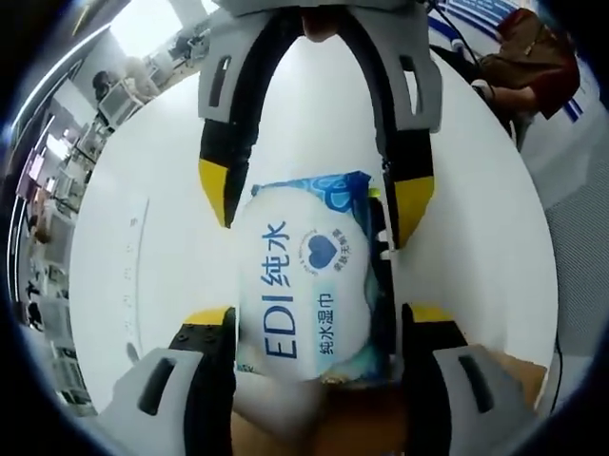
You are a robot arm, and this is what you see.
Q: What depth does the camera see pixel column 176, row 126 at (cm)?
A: 29 cm.
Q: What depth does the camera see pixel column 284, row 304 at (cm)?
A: 9 cm.
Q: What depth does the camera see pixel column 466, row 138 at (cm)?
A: 18 cm.
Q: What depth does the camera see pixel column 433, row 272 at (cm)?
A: 15 cm.
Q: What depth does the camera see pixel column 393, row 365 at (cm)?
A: 12 cm.
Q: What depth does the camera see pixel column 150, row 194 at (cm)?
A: 24 cm.
